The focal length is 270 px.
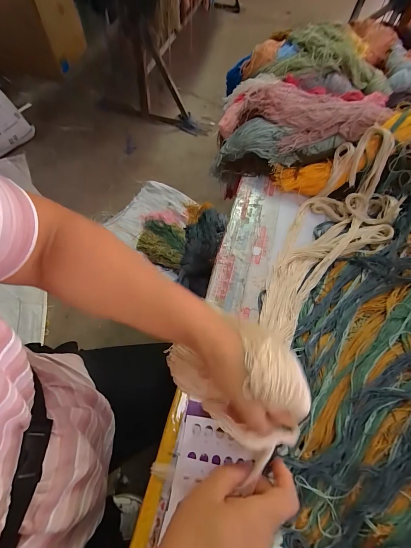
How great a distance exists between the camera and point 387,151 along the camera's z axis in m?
0.436

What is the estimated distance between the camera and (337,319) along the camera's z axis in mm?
365

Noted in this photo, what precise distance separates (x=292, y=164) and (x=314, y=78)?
10.45 inches

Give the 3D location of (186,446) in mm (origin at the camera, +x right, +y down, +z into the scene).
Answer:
(-21, 192, 301)

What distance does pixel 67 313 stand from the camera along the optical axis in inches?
39.19

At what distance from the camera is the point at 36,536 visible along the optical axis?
0.261 m

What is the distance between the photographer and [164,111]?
1691 mm

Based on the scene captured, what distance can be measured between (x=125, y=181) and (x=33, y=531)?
1.284 metres

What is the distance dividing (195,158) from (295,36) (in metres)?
0.937

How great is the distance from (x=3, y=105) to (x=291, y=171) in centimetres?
146.2

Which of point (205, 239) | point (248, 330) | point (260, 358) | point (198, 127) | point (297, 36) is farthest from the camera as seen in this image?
point (198, 127)

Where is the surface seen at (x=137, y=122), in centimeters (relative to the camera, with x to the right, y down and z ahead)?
(-40.4, -89.6, 159.8)

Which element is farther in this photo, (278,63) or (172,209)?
(172,209)

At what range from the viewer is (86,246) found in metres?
0.268

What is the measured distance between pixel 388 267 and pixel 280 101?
0.347 metres

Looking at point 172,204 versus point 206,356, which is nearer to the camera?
point 206,356

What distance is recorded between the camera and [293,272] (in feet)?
1.372

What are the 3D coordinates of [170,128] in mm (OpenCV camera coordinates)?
(-206, -849, 1587)

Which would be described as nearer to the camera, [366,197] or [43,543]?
[43,543]

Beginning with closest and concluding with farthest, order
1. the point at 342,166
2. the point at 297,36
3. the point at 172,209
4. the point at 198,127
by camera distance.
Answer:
the point at 342,166, the point at 297,36, the point at 172,209, the point at 198,127

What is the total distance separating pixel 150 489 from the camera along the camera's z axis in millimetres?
285

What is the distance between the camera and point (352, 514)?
25.8 cm

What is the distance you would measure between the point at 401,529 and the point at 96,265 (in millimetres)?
369
